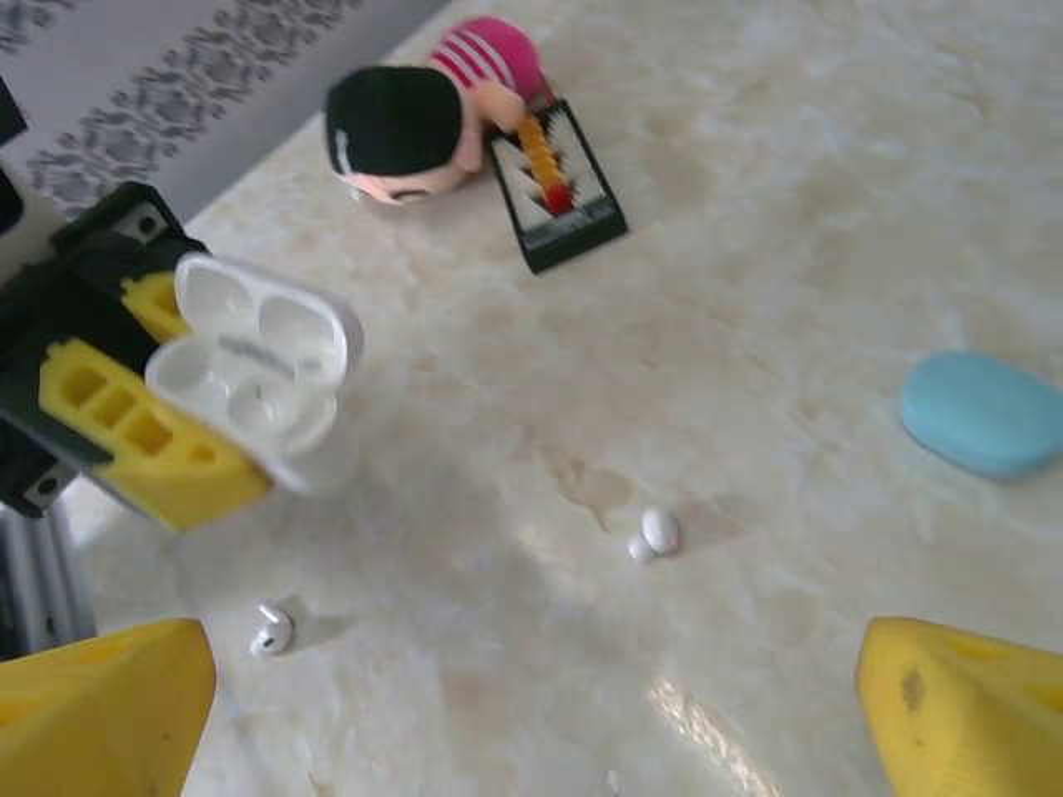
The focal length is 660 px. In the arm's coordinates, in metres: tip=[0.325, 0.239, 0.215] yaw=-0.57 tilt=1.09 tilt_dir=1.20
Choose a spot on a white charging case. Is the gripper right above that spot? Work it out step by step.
White charging case: pixel (271, 352)
Spot straight below the gripper: (718, 776)
Error right in the picture ≈ -0.072 m
Error up in the picture ≈ 0.081 m
Picture right, in the arm's axes = (cos(yaw), sin(yaw)) = (cos(-0.57), sin(-0.57)) = (0.842, -0.540)
Picture up, in the arm's axes = (-sin(yaw), cos(yaw)) = (0.540, 0.842)
Move = error right * picture right + error up * picture up = -0.072 * (0.842, -0.540) + 0.081 * (0.540, 0.842) = (-0.017, 0.107) m
New position = tip + move = (0.325, 0.239) + (-0.017, 0.107) = (0.308, 0.346) m
Distance to move = sqrt((-0.017)^2 + 0.107^2) = 0.108 m
Lined up (within 0.02 m)? 0.108 >= 0.02, so no
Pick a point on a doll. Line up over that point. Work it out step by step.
Doll: pixel (404, 125)
Spot straight below the gripper: (718, 776)
Error right in the picture ≈ -0.130 m
Error up in the picture ≈ 0.370 m
Picture right, in the arm's axes = (cos(yaw), sin(yaw)) = (cos(-0.57), sin(-0.57)) = (0.842, -0.540)
Picture up, in the arm's axes = (-sin(yaw), cos(yaw)) = (0.540, 0.842)
Move = error right * picture right + error up * picture up = -0.130 * (0.842, -0.540) + 0.370 * (0.540, 0.842) = (0.090, 0.382) m
New position = tip + move = (0.325, 0.239) + (0.090, 0.382) = (0.415, 0.621) m
Distance to move = sqrt(0.090^2 + 0.382^2) = 0.392 m
Lined up already (within 0.02 m)? 0.392 >= 0.02, so no
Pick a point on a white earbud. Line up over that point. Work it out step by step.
White earbud: pixel (271, 640)
Spot straight below the gripper: (718, 776)
Error right in the picture ≈ -0.223 m
Error up in the picture ≈ 0.071 m
Picture right, in the arm's axes = (cos(yaw), sin(yaw)) = (cos(-0.57), sin(-0.57)) = (0.842, -0.540)
Picture up, in the arm's axes = (-sin(yaw), cos(yaw)) = (0.540, 0.842)
Move = error right * picture right + error up * picture up = -0.223 * (0.842, -0.540) + 0.071 * (0.540, 0.842) = (-0.149, 0.180) m
New position = tip + move = (0.325, 0.239) + (-0.149, 0.180) = (0.176, 0.419) m
Distance to move = sqrt((-0.149)^2 + 0.180^2) = 0.234 m
Lined up already (within 0.02 m)? 0.234 >= 0.02, so no
